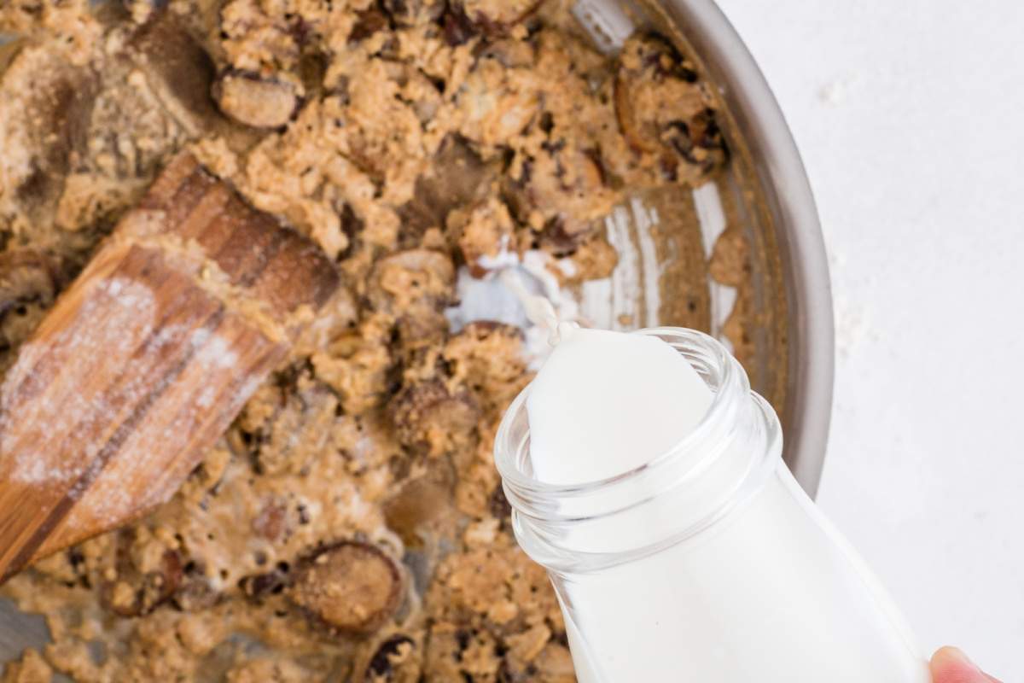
the bottle neck seen at (650, 486) depth value (cm): 21.3
the spot at pixel (629, 549) z-depth (cm): 21.6
the spot at pixel (583, 374) depth (cm): 22.6
